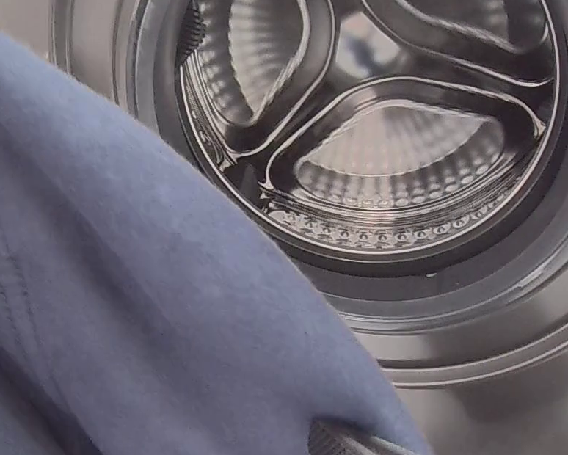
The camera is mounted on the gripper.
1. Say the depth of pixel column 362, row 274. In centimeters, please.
35.9
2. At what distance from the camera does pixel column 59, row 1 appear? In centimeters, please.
22.1
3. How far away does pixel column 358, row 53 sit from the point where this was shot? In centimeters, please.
47.4
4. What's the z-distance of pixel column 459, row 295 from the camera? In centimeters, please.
28.7
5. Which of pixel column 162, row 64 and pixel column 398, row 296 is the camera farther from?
pixel column 398, row 296
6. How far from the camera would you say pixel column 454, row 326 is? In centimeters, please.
30.3
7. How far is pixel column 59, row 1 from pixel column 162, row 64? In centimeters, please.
9.3
